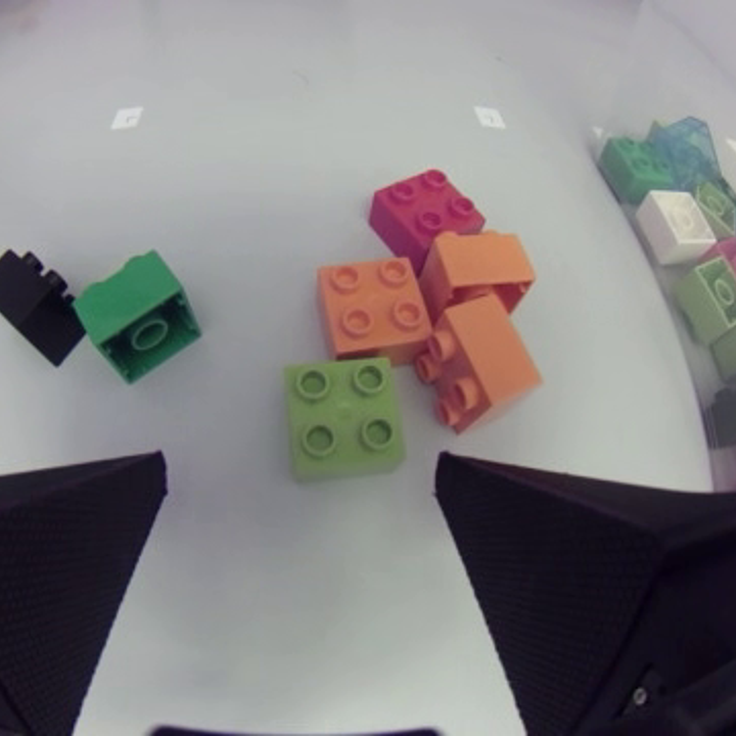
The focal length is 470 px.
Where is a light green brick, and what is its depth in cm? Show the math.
Pixel: (342, 411)
Endpoints: (338, 360), (349, 476)
Span in pixels = sqrt((349 - 338)^2 + (476 - 360)^2) = 117 px
Actual span: about 3.3 cm
Distance = focal length * actual span / span in pixels = 470 * 3.3 / 117 = 13.3 cm
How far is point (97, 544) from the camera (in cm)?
6.9
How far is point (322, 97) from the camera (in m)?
0.224
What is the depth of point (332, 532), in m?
0.132
